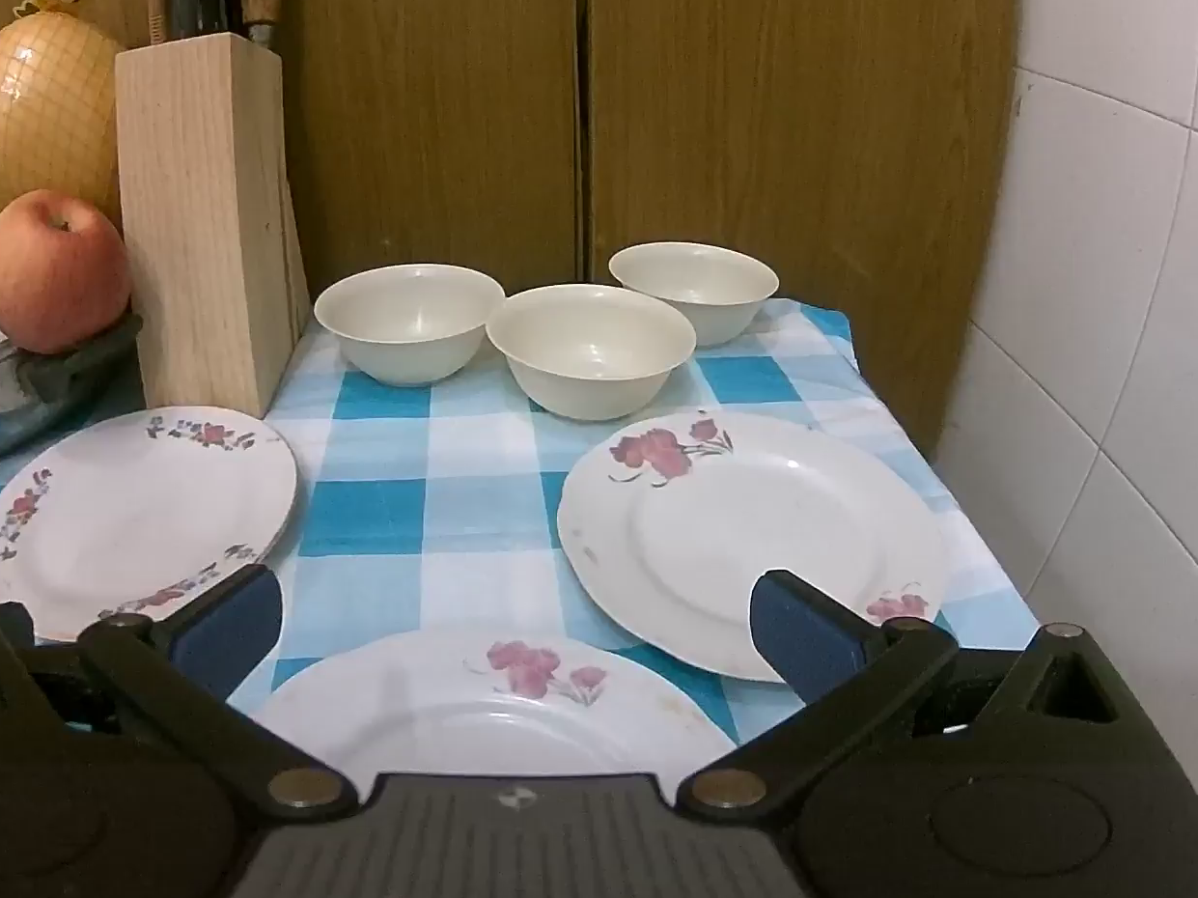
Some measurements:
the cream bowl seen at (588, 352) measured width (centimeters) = 10.6
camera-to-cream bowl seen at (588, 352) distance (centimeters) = 43.9
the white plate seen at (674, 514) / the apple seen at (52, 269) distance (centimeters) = 31.7
